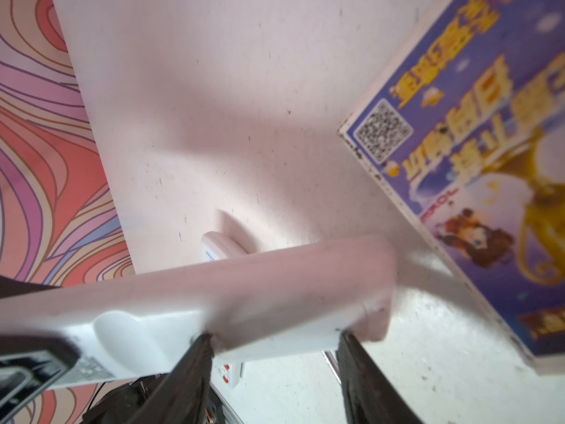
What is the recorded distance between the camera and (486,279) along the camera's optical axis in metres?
0.070

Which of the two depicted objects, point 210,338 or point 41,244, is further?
point 41,244

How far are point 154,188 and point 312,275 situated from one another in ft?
0.899

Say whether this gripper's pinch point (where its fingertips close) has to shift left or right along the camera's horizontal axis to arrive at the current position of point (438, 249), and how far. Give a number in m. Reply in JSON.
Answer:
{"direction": "right", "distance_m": 0.053}

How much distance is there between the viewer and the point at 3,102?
15.96 inches

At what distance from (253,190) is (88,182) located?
21.32 inches

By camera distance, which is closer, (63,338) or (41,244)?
(63,338)

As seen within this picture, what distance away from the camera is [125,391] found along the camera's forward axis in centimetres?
35.2

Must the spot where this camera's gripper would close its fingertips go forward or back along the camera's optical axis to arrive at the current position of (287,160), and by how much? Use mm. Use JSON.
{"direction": "forward", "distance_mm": 36}

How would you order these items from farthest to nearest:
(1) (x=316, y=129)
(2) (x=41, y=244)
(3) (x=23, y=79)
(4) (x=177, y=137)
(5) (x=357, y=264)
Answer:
1. (2) (x=41, y=244)
2. (3) (x=23, y=79)
3. (4) (x=177, y=137)
4. (1) (x=316, y=129)
5. (5) (x=357, y=264)

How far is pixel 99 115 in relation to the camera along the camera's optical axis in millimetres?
379

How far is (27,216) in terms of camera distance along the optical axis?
1.488ft

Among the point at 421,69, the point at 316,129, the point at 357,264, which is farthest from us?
the point at 316,129

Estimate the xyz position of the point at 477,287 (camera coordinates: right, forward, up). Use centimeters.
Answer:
(5.8, 7.2, -2.1)

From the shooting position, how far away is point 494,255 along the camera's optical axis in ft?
0.220

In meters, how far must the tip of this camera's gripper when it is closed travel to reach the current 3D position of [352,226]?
0.062

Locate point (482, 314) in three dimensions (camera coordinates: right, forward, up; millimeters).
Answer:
(73, 89, -35)

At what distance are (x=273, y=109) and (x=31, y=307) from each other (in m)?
0.132

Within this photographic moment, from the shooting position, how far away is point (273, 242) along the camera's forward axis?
16.0 cm

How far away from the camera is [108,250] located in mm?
563

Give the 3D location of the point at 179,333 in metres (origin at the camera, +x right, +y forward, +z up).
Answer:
(-0.040, 0.090, -0.044)

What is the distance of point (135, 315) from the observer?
85 millimetres

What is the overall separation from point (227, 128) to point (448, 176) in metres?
0.131

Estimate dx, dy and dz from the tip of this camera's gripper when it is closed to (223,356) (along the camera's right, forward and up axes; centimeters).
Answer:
(-2.0, 0.3, -0.5)

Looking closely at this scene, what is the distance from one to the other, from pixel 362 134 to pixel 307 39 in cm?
5.3

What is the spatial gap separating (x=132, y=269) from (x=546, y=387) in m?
0.717

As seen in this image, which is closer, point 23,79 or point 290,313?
point 290,313
